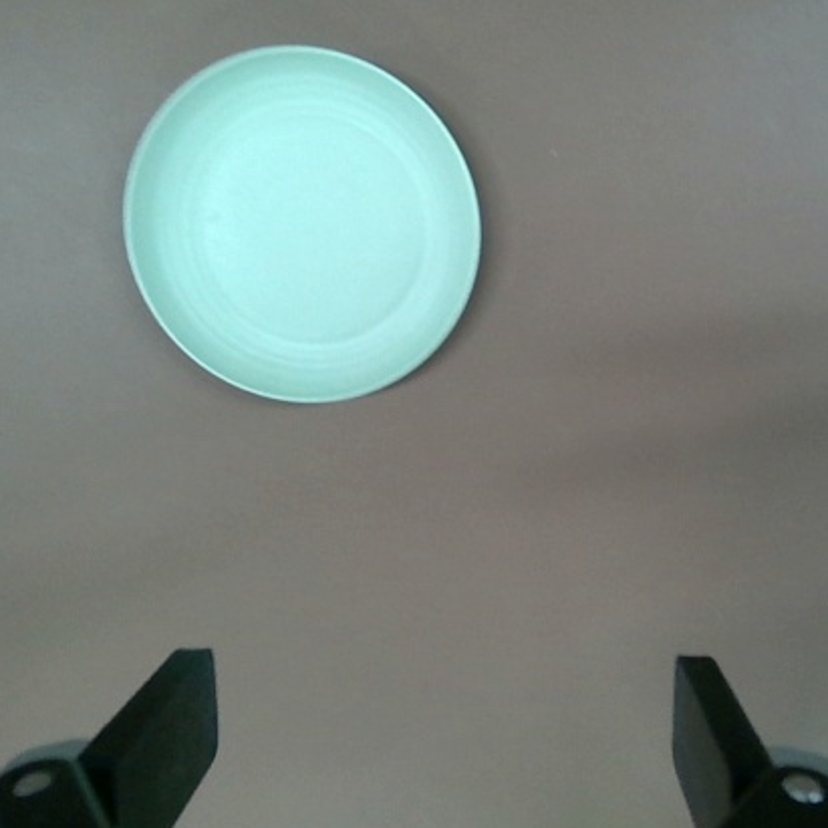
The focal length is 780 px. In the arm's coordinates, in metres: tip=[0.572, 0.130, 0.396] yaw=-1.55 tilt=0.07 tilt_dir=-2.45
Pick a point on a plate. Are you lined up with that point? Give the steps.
Plate: pixel (303, 210)
Spot straight below the gripper: (458, 376)
Gap right in the picture ≈ -0.101 m
Gap up in the picture ≈ 0.116 m
Picture right, in the arm's axes = (cos(yaw), sin(yaw)) = (cos(-1.55), sin(-1.55)) = (0.021, -1.000)
Picture up, in the arm's axes = (-sin(yaw), cos(yaw)) = (1.000, 0.021)
Move = gap right · picture right + gap up · picture up = -0.101 · (0.021, -1.000) + 0.116 · (1.000, 0.021) = (0.114, 0.103) m
Target = tip + move = (0.572, 0.130) + (0.114, 0.103) = (0.686, 0.233) m
Distance to move = √(0.114² + 0.103²) = 0.154 m
Lined up (within 0.02 m)? 0.154 ≥ 0.02, so no
